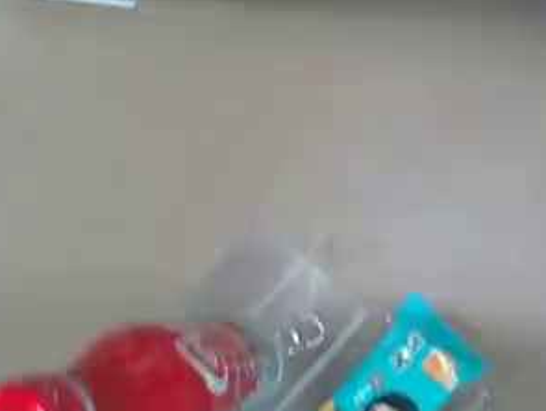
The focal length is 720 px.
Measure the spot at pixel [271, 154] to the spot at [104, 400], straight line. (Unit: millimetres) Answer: 335
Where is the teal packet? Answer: To the right of the red item
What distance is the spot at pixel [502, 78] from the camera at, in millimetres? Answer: 505
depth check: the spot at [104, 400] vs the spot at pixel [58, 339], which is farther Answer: spot at pixel [58, 339]
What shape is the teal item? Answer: Roughly rectangular
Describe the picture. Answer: A blurry view of a plain greyish-beige surface with a shiny red item, clear plastic and a teal packet along the bottom edge.
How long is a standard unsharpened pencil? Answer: About 19 cm
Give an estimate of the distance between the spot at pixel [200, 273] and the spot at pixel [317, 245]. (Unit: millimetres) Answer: 90
